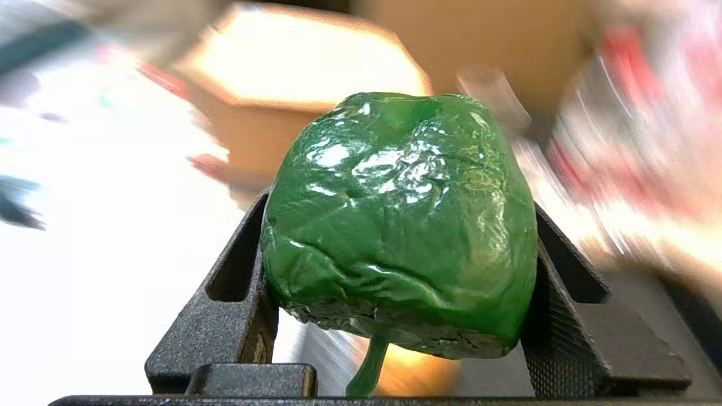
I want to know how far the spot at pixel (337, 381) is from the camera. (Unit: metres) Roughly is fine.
about 0.36 m

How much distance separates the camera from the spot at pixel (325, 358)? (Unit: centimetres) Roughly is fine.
about 38 cm

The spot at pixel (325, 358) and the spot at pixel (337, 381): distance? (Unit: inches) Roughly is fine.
about 1 in

